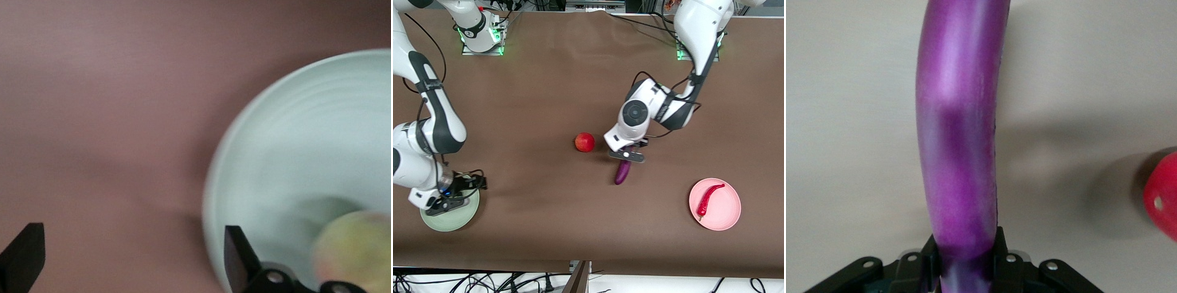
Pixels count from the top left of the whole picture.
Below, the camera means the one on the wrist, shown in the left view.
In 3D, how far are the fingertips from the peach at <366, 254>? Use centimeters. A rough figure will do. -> 16 cm.
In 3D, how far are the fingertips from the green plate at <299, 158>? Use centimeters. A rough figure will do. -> 14 cm.
